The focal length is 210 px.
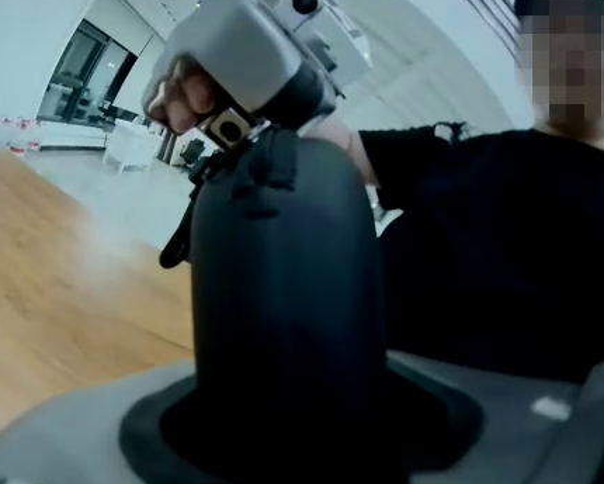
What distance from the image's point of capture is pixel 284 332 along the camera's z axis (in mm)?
67

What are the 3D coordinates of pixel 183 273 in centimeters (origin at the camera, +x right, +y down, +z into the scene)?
(-31.0, 8.2, 50.5)

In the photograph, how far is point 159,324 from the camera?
33.9cm

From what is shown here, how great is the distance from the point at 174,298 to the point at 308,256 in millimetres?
464

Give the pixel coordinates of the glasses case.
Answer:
(288, 298)

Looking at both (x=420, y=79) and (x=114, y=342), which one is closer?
(x=114, y=342)

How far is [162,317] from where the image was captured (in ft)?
1.170

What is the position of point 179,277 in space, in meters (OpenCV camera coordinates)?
(-0.310, 0.089, 0.484)

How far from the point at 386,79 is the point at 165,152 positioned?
4838 millimetres

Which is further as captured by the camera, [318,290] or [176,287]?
[176,287]

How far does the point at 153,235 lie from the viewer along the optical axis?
2286 mm

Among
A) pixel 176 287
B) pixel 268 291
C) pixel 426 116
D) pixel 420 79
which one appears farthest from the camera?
pixel 426 116

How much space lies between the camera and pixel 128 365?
23.8 centimetres

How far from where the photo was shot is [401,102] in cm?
204.0

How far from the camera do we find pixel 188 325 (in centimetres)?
38.2

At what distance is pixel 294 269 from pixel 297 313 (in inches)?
0.58

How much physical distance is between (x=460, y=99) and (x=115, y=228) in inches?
106.23

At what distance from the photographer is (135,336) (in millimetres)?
284
